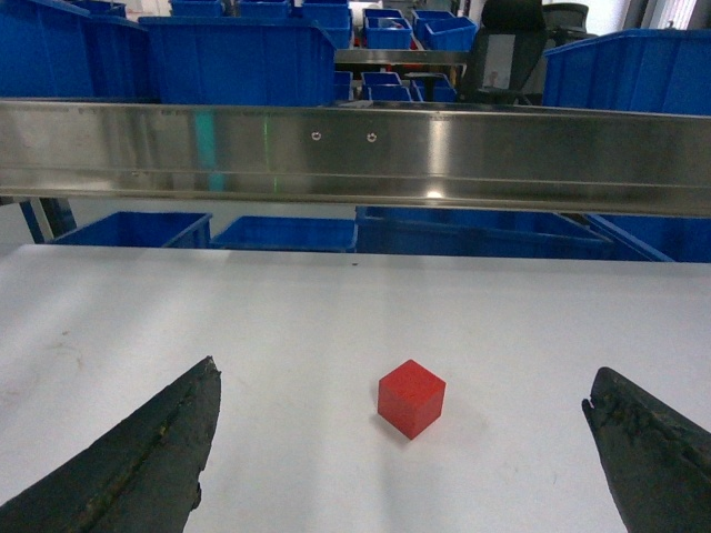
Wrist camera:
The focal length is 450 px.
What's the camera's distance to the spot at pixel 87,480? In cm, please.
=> Around 6.4 centimetres.
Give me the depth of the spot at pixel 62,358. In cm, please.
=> Roughly 39.1 centimetres.
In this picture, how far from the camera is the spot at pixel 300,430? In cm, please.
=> That's 32.8 centimetres.
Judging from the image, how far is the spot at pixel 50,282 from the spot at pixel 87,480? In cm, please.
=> Around 53.6 centimetres.
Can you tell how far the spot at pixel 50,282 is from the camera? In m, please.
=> 0.498 metres or so.
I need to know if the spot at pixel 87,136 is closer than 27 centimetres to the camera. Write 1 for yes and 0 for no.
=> 0
